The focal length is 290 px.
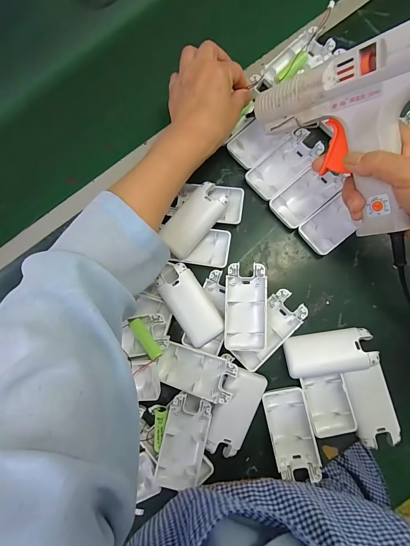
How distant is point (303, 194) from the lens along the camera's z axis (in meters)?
0.36

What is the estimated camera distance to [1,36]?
0.47m

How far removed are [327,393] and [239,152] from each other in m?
0.31

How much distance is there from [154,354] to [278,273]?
17.0 cm

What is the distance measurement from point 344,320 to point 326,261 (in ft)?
0.24

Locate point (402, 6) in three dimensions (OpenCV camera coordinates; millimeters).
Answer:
(256, -345, 379)

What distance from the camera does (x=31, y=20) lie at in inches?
18.21

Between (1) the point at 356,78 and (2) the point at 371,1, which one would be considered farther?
(2) the point at 371,1

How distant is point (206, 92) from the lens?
0.30 metres

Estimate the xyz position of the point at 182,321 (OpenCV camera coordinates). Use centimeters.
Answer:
(-2.5, 5.5, 33.3)

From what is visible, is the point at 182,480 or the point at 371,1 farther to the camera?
the point at 371,1

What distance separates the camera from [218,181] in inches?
14.76

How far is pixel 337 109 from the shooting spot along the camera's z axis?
27.5 centimetres

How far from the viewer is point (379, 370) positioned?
12.50 inches

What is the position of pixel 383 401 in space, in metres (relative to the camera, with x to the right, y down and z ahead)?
(0.191, 0.138, 0.314)

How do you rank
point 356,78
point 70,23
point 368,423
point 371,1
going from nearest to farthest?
point 356,78 < point 368,423 < point 371,1 < point 70,23

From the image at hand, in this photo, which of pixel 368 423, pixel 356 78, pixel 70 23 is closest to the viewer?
pixel 356 78

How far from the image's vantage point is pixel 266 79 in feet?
1.21

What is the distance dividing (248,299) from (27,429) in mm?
234

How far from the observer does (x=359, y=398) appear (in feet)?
1.03

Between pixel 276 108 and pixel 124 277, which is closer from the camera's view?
pixel 124 277

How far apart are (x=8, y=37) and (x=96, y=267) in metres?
0.49

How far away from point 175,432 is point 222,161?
12.87 inches
